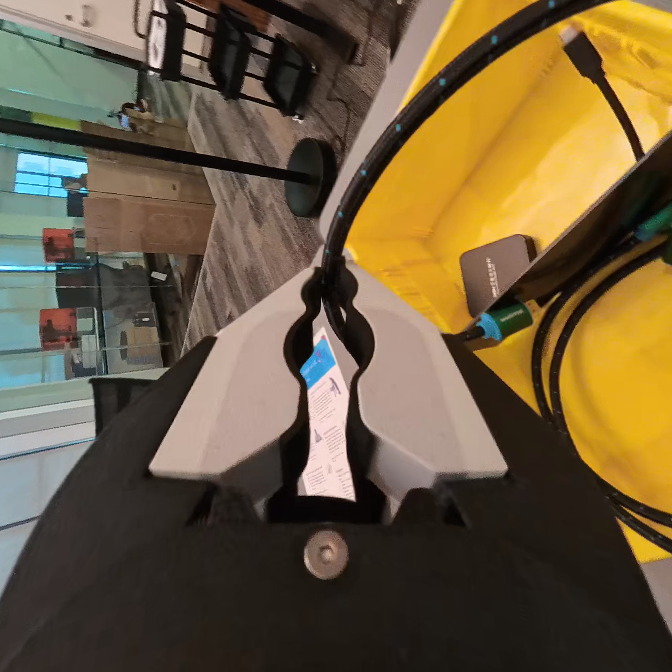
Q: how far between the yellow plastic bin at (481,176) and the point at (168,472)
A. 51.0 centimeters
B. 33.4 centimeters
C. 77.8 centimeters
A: B. 33.4 centimeters
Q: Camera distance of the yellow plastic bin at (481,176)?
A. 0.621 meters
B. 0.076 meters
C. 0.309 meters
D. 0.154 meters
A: C. 0.309 meters
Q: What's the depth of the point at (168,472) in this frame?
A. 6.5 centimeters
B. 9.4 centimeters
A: A. 6.5 centimeters
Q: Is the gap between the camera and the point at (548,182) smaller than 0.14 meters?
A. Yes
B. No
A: B. No
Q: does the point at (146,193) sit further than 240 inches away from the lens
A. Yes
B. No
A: B. No
